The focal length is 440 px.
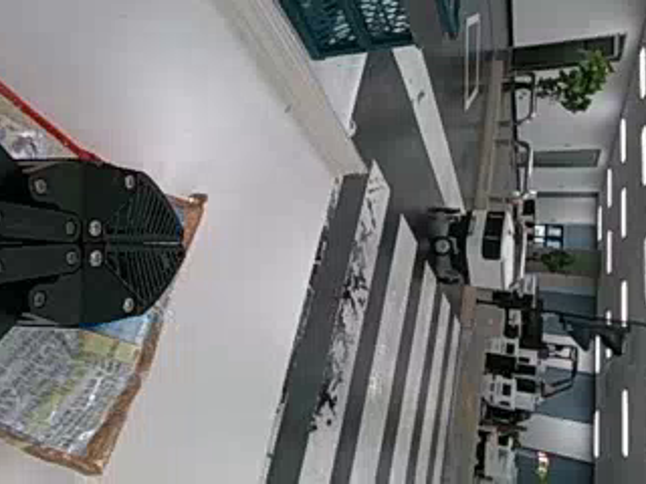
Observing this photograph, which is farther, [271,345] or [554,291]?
[554,291]

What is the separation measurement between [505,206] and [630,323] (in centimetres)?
234.9

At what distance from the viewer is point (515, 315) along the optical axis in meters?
8.452

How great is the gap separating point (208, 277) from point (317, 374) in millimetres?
1972

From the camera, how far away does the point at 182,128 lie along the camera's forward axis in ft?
1.128

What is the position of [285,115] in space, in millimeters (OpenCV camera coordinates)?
(-41, -137, 474)

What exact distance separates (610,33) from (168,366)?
11186mm

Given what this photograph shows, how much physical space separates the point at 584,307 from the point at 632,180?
522.9 cm

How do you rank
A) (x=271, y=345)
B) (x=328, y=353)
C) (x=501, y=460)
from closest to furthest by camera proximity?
(x=271, y=345) → (x=328, y=353) → (x=501, y=460)

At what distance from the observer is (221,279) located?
1.292 feet

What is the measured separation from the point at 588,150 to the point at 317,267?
1269.8cm

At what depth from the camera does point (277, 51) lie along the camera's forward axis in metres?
0.413

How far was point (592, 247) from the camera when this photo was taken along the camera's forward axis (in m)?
13.520

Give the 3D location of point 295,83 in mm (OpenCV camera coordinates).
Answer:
(-28, -163, 448)

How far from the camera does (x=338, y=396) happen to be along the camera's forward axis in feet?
8.152

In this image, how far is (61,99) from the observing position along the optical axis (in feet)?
0.847

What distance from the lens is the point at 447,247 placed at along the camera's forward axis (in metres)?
4.318

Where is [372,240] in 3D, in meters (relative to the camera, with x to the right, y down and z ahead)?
(0.318, -0.006, 2.837)

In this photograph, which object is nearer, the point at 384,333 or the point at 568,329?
the point at 384,333

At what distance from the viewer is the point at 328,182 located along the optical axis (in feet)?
1.881

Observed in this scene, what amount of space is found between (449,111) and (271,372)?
4.737 m

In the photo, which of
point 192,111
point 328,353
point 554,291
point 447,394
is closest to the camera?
point 192,111
